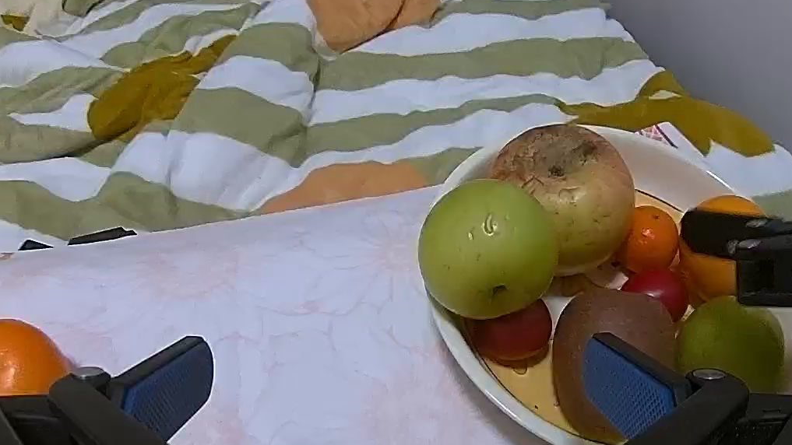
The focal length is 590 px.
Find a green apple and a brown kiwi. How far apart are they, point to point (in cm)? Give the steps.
Green apple: at (486, 241), depth ≈ 21.0 cm
Brown kiwi: at (633, 318), depth ≈ 22.0 cm
Offset across the image ≈ 7.1 cm
Depth offset = 22.0 - 21.0 = 1.0 cm
Straight-line distance = √(offset across the image² + depth offset²) = √(7.1² + 1.0²) = 7.2 cm
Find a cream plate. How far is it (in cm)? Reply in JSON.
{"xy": [672, 181], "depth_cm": 31.4}
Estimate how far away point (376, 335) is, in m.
0.261
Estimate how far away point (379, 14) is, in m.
0.797
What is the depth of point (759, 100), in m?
0.756
